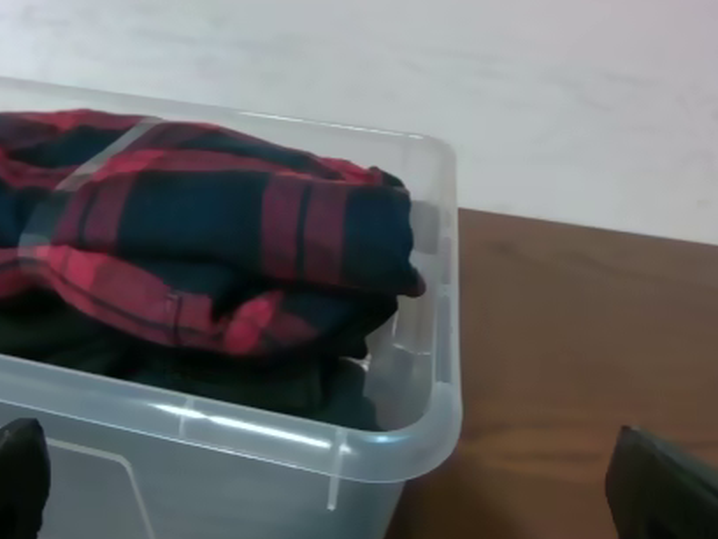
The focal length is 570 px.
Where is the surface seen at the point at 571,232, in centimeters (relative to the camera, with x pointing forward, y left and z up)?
(60.1, -21.9, 3.8)

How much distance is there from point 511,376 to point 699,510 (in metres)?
0.324

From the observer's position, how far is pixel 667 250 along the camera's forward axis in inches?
23.27

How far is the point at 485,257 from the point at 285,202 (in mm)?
364

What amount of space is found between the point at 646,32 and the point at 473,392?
0.374 m

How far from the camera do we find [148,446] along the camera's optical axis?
0.182 meters

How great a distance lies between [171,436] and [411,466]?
69mm

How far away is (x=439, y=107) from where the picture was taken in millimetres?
573

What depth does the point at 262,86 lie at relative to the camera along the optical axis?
583mm

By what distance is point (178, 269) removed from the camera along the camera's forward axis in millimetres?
199

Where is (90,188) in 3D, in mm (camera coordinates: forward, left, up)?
(215, 105, 31)

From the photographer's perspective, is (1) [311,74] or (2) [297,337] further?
(1) [311,74]

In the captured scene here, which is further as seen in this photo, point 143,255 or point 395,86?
point 395,86

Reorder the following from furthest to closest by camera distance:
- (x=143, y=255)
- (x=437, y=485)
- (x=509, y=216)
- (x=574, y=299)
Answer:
(x=509, y=216)
(x=574, y=299)
(x=437, y=485)
(x=143, y=255)

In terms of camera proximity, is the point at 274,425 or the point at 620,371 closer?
the point at 274,425

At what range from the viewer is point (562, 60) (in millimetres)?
539

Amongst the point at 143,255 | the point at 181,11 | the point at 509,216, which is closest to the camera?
the point at 143,255

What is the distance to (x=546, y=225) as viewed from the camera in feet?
2.008

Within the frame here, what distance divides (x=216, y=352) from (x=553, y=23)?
467 mm

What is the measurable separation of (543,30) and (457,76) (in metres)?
0.085

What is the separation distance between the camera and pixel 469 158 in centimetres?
59.7

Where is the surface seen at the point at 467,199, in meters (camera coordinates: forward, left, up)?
(0.620, -0.116, 0.076)

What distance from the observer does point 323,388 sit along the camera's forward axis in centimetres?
24.6
